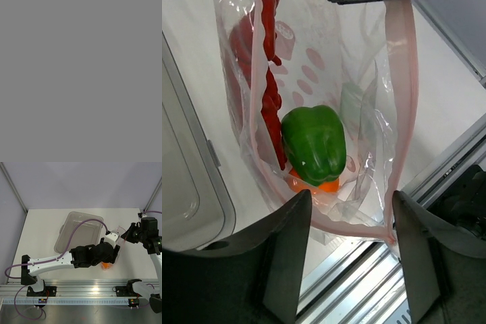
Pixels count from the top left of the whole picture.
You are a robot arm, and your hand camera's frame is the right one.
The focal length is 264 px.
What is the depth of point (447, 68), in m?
0.51
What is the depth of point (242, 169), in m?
0.40
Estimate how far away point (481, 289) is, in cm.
5.4
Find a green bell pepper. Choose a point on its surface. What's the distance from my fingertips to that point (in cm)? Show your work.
Where the fingertips would meet: at (354, 198), depth ≈ 14.9 cm
Green bell pepper: at (314, 143), depth ≈ 29.2 cm
Ahead = object depth − fingertip depth = 29.2 − 14.9 = 14.3 cm
Right of the fingertips ≈ -4.6 cm
Down from the fingertips ≈ -4.3 cm
Straight-line distance = √(ahead² + right² + down²) = √(14.3² + (-4.6)² + (-4.3)²) = 15.6 cm
